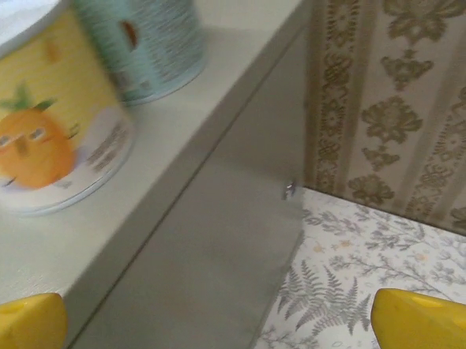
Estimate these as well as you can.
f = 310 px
Q1. How far forward along the gripper's axis does the yellow can located at (x=35, y=118) sit relative to the gripper's fingertips?
(A) 0.073 m
(B) 0.037 m
A1. B

Q2. Please state the horizontal and vertical adjustment that aligns the gripper's axis with the teal can located at (x=150, y=43).
(A) 0.032 m left; 0.073 m up
(B) 0.032 m left; 0.073 m down
(C) 0.032 m right; 0.073 m down
(D) 0.032 m right; 0.073 m up
A2. A

Q3. I need to line up with the yellow can located at (x=35, y=118). How far sideways?
(A) 0.063 m right
(B) 0.063 m left
A3. B

Q4. Forward distance along the tool axis, fingertips to the teal can located at (x=150, y=43)?
(A) 0.195 m
(B) 0.093 m
(C) 0.045 m
A4. B

